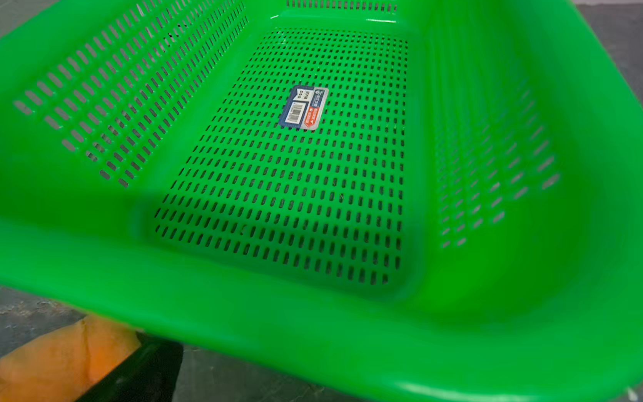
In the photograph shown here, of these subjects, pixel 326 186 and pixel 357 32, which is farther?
pixel 357 32

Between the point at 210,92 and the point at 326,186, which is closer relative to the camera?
the point at 326,186

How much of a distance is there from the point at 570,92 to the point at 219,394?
0.178m

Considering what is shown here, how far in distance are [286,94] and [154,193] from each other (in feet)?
0.455

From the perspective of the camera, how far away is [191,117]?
0.221 meters

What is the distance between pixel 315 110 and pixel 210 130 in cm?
9.2

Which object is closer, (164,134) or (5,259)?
(5,259)

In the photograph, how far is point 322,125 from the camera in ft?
0.714

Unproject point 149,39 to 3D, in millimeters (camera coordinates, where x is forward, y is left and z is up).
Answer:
(180, 126, 111)

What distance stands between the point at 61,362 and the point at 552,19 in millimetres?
230

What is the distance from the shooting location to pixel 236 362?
0.433 ft

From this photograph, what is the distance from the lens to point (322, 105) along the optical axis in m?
0.231

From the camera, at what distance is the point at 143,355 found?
7.7 centimetres

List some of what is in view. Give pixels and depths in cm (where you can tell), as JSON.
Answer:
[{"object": "orange plush toy", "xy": [37, 377], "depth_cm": 9.7}, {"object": "green basket", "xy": [298, 338]}]

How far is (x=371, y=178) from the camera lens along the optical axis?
188mm

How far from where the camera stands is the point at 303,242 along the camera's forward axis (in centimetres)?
16.6

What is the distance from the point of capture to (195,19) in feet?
0.717

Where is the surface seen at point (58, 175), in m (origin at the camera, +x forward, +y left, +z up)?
(0.134, 0.146, 0.013)
